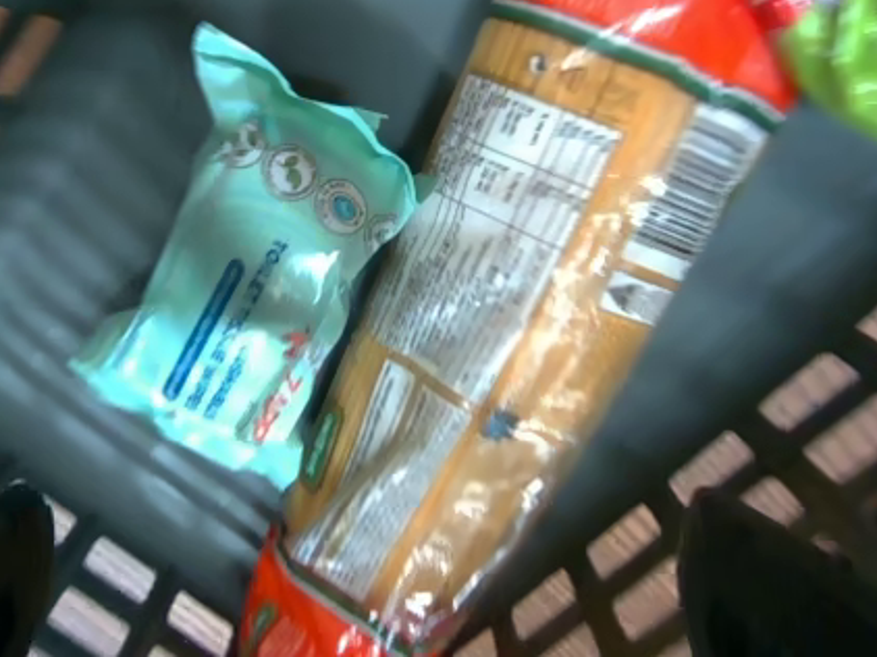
Q1. 20 centimetres forward along the gripper axis — would that still leave it short of the barcode @ (x=701, y=167)?
A1. no

Q2. Work out whether, in its camera frame, the gripper shifts up or down to point straight at the barcode @ (x=701, y=167).
A2. up

Q3. so is the barcode @ (x=701, y=167) left of the tool tip or what
A3. no

